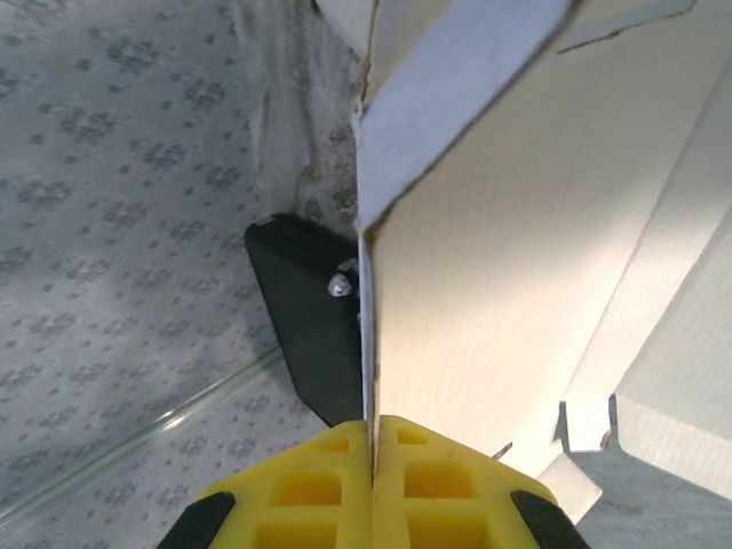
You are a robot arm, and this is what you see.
* **range to the point at (x=253, y=236):** 52 centimetres
* **relative depth the point at (x=252, y=156) wrt the point at (x=267, y=135):** 9 centimetres
* **the point at (x=263, y=429) to the point at (x=303, y=460) dist:** 81 centimetres
